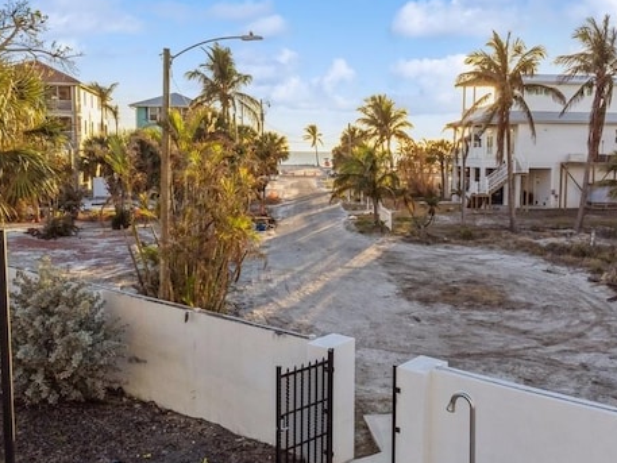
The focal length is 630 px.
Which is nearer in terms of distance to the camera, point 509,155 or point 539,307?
point 539,307

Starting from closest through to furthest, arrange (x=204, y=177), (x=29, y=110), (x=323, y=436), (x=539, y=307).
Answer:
1. (x=323, y=436)
2. (x=29, y=110)
3. (x=204, y=177)
4. (x=539, y=307)

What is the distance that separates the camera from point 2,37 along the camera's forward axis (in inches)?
324

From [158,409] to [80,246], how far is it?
17979 mm

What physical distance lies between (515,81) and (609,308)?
1732 centimetres

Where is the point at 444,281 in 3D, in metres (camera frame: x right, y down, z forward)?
(4.27, 1.56, 19.39)

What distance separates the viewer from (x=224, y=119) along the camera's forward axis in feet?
126

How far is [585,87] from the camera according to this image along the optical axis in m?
28.2

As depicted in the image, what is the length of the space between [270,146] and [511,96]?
781 inches

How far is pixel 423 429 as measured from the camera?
6.62 metres

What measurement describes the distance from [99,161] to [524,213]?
2609cm

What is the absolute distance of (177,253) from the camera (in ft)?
41.8

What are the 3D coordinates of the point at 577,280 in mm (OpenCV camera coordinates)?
(8364, 1517, 19017)

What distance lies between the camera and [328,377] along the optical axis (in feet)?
24.5

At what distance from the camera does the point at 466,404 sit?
6.43 m

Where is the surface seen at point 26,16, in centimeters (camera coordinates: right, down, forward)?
(-370, -283, 846)

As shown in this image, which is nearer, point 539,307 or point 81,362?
point 81,362

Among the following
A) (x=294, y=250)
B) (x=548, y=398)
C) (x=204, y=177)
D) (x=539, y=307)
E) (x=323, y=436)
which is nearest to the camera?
(x=548, y=398)

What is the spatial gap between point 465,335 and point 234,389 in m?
6.40

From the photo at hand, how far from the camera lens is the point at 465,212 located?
37.9m

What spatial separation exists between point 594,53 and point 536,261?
11537 mm

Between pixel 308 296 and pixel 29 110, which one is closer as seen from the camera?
pixel 29 110

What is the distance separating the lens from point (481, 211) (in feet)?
133
